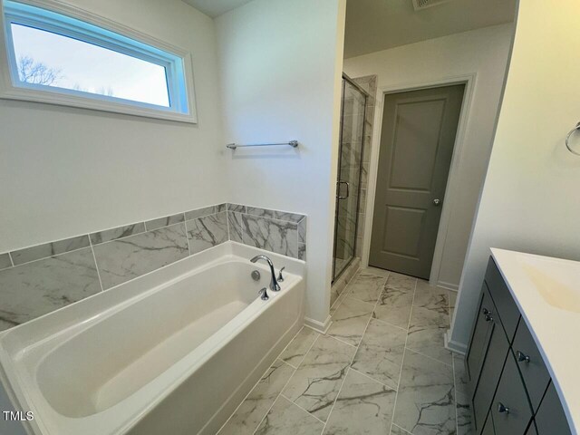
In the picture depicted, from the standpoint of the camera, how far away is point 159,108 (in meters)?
1.57

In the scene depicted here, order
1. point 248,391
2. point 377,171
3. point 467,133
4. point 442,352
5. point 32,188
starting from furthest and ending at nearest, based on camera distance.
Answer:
point 377,171 > point 467,133 > point 442,352 > point 248,391 > point 32,188

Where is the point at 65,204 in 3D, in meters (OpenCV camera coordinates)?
(-1.22, -0.07, 1.24)

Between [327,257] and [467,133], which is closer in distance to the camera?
[327,257]

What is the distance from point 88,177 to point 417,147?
8.74 feet

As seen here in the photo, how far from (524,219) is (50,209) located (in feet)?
8.35

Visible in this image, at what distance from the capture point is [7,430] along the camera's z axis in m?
0.68

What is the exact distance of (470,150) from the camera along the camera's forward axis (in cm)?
201

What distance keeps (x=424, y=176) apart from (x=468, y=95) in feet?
2.42

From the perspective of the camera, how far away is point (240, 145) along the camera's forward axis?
186 centimetres

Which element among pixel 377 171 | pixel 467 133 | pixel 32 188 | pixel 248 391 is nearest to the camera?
pixel 32 188

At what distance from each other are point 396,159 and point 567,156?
4.45 ft

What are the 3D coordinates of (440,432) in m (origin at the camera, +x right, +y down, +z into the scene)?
(0.77, 1.09, 1.15)

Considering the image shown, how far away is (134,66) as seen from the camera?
4.99 feet

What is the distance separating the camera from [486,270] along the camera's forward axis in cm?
130

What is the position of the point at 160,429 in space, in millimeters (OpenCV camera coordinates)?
(-509, 834, 897)

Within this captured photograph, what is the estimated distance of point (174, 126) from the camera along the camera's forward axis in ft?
5.42

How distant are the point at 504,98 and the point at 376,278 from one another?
1.94 metres

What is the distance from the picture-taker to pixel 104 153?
134 cm

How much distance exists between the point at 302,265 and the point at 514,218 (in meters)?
1.31

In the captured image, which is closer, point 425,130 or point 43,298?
point 43,298

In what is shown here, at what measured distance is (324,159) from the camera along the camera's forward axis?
4.94 feet

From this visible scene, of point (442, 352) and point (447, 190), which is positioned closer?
point (442, 352)
